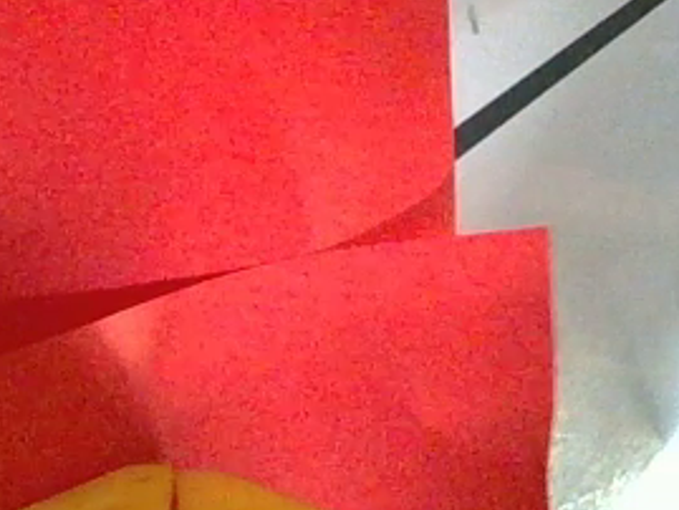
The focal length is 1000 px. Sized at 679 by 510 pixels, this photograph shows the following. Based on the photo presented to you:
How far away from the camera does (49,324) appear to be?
0.085 m

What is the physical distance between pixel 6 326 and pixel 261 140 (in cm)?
3.4

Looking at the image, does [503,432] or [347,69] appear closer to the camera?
[347,69]

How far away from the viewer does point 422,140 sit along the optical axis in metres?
0.124

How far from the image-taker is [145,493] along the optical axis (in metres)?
0.084

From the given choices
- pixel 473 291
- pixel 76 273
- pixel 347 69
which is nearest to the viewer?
pixel 76 273

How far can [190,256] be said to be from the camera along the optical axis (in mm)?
97

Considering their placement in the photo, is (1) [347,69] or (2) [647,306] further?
(2) [647,306]

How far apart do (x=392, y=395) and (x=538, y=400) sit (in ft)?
0.114

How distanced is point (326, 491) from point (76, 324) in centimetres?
4.1

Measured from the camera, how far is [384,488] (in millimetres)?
124

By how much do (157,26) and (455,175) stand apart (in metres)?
0.053

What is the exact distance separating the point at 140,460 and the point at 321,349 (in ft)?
0.085

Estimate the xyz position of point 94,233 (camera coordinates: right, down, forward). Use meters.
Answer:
(-0.022, -0.002, 0.087)

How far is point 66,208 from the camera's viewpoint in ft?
0.278

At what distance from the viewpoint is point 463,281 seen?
0.433 ft

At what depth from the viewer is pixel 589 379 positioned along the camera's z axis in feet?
0.547

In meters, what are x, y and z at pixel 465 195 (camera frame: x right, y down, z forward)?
(0.016, -0.008, 0.134)

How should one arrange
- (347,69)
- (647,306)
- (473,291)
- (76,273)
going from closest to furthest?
(76,273), (347,69), (473,291), (647,306)

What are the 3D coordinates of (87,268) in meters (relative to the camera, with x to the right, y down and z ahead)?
(-0.022, 0.001, 0.087)

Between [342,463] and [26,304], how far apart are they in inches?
1.87

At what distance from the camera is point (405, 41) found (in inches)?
4.69
